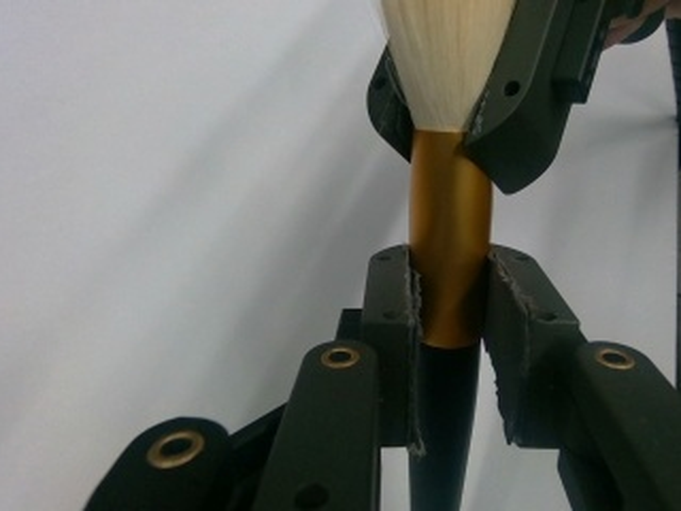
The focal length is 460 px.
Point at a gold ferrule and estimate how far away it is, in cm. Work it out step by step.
Location: (450, 199)
Edges: (450, 133), (450, 348)
Size in the image = 348 - 133 = 215 px
True size: about 4.2 cm
Distance from the camera = focal length * true size / size in the image = 460 * 4.2 / 215 = 9.0 cm
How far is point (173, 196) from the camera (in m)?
0.247
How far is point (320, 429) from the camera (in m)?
0.055
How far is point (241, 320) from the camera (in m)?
0.213
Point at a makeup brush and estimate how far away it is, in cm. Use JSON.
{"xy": [443, 33], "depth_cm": 8.5}
